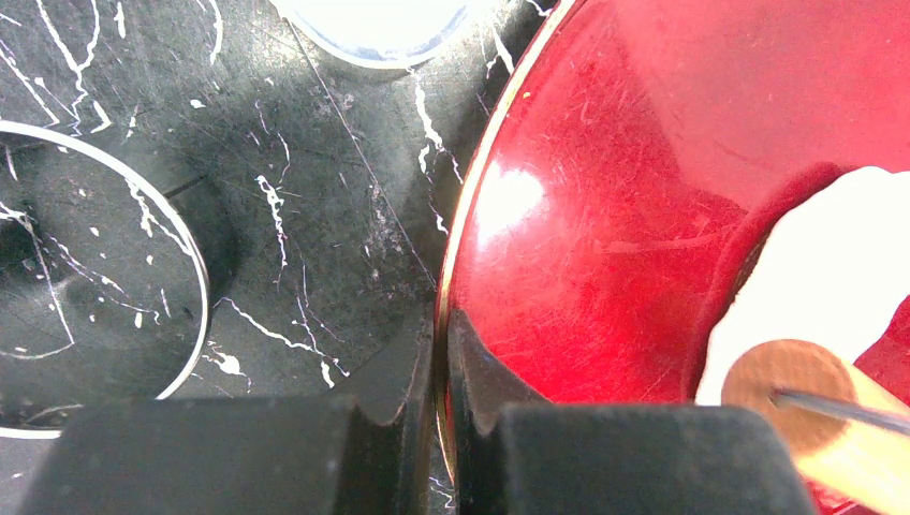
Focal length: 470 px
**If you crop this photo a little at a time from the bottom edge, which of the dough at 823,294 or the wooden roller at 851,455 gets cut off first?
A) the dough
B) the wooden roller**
B

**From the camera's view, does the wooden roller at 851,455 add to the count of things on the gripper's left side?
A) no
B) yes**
A

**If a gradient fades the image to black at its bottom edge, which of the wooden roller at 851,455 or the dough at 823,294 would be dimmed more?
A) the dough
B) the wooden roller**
B

